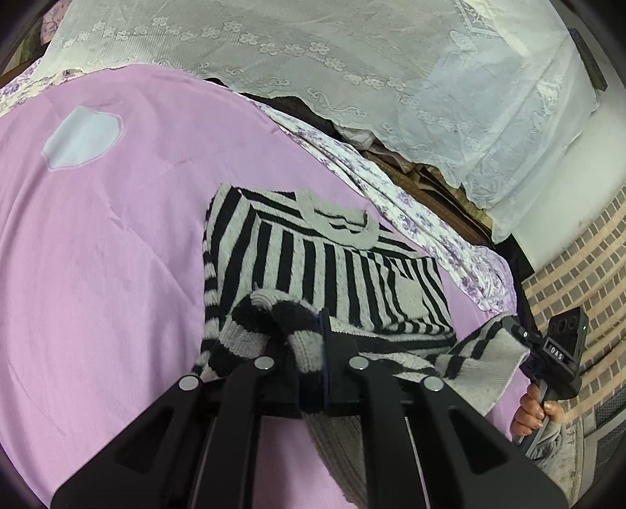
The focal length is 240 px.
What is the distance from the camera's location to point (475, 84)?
418 mm

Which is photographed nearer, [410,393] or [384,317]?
[410,393]

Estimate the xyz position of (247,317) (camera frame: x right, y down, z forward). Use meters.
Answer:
(-0.026, 0.025, 0.096)

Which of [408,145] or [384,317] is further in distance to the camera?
[408,145]

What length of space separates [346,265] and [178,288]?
0.629 ft

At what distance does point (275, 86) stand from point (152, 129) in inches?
15.28

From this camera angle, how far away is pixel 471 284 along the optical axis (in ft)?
1.687

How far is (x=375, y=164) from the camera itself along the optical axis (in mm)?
590

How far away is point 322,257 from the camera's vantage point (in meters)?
0.281

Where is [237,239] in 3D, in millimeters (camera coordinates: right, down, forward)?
(-68, -16, 221)

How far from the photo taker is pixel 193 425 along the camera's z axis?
51mm

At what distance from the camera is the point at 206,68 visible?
1.484 ft

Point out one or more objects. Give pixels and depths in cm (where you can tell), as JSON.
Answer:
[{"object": "small black-and-grey striped sweater", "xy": [333, 270], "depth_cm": 27.6}, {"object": "white lace cover", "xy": [352, 71]}, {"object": "pink bedspread", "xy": [98, 255]}, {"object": "brick-patterned wall", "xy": [579, 255]}]

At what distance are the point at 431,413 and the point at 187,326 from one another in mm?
175

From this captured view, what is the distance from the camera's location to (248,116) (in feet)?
1.355

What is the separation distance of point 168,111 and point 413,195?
2.283ft

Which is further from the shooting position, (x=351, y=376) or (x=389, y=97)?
(x=389, y=97)

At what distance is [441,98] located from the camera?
476 millimetres
